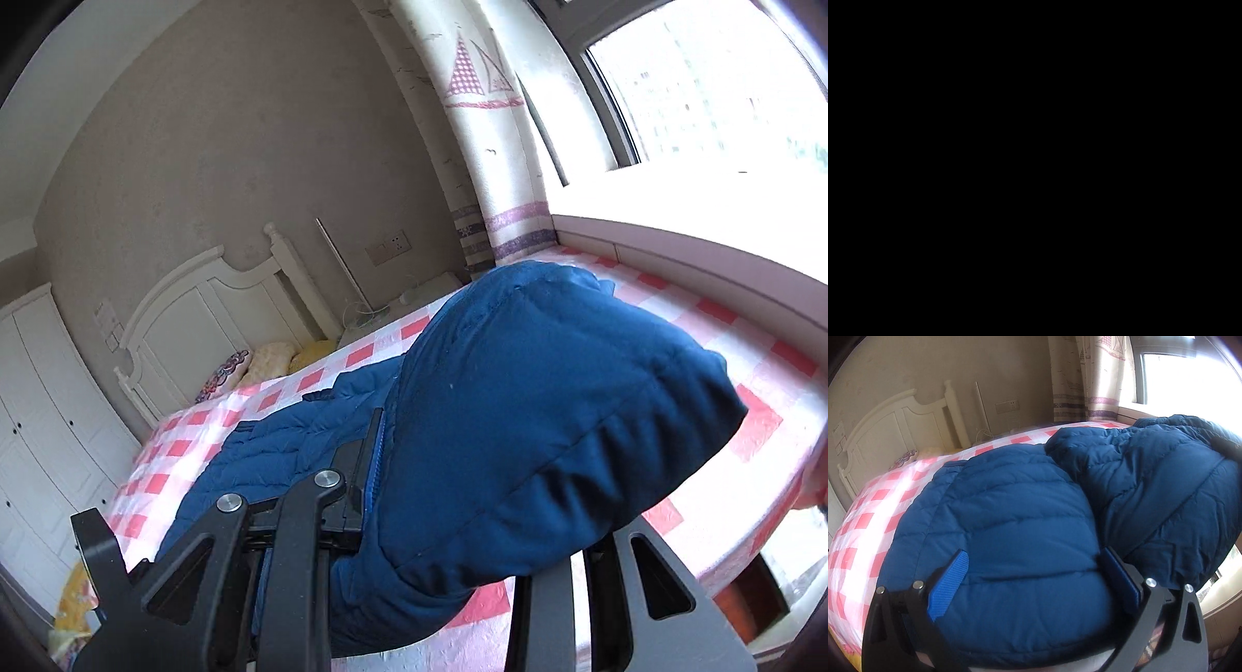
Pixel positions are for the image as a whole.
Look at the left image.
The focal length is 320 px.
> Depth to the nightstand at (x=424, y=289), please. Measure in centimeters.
125.4 cm.
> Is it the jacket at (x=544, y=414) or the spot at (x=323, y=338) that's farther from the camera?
The spot at (x=323, y=338).
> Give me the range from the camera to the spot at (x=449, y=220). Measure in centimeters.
125.4 cm.
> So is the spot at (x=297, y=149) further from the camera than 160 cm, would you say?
Nope.
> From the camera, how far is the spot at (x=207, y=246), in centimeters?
121.6 cm.
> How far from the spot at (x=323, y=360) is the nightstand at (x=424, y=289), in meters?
0.682 m.
